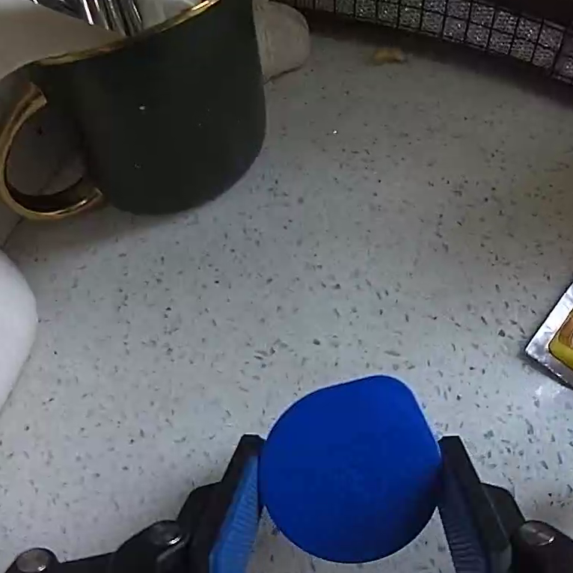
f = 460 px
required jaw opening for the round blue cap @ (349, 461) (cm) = 4
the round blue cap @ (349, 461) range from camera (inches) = 4
